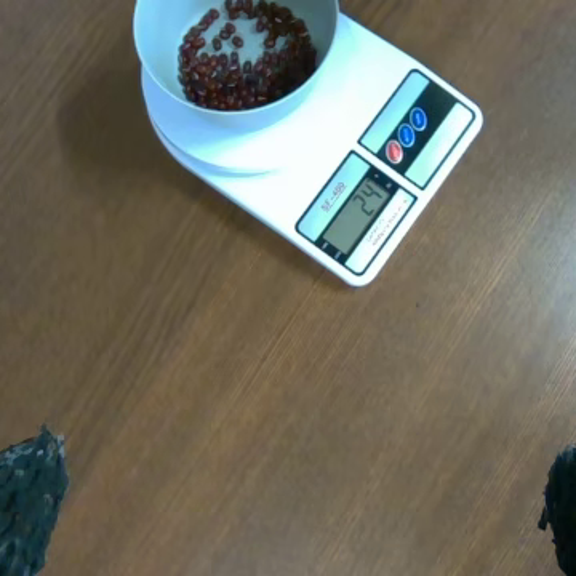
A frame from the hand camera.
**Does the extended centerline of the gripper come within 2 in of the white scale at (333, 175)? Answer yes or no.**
Yes.

